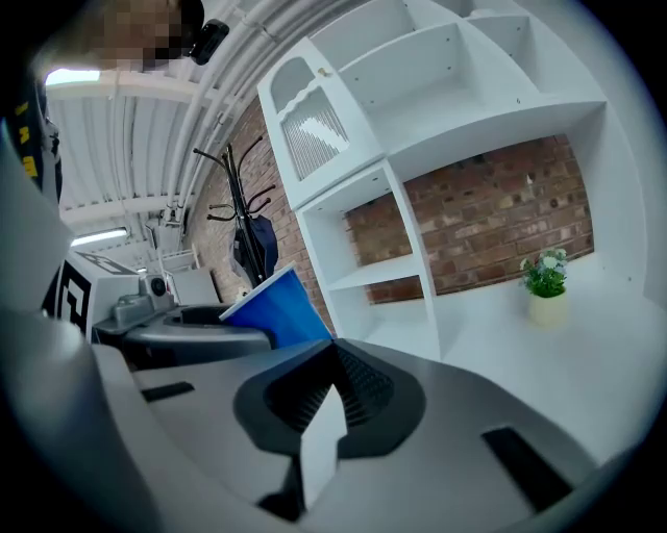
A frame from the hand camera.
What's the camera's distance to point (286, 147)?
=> roughly 0.407 m
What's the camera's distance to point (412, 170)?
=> roughly 0.394 m
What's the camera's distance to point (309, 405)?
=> roughly 0.074 m
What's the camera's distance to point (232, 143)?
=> roughly 1.099 m
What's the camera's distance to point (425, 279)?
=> roughly 0.302 m
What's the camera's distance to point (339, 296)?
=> roughly 0.495 m
